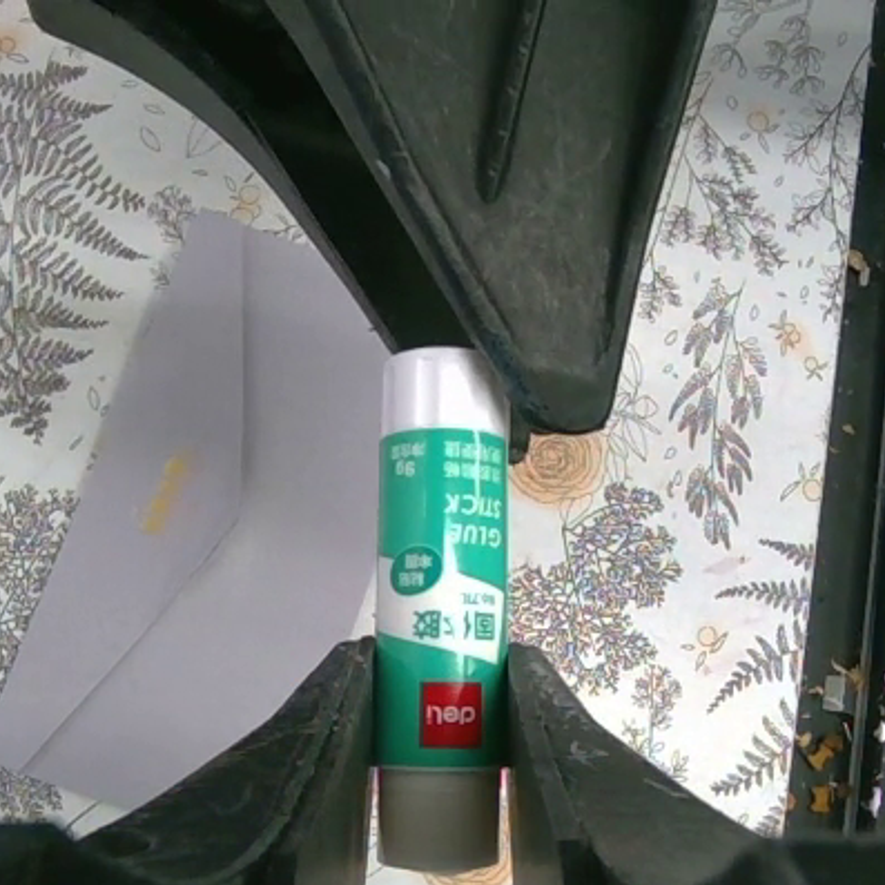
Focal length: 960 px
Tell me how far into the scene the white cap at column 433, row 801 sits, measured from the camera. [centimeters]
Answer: It's roughly 13.0cm from the lens.
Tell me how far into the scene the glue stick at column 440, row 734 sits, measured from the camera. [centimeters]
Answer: It's roughly 13.0cm from the lens.
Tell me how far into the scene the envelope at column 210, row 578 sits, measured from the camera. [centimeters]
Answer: It's roughly 34.9cm from the lens.
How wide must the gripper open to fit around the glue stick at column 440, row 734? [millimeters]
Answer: I'd say 18mm.
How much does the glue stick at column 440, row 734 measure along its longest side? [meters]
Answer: It's about 0.073m long.
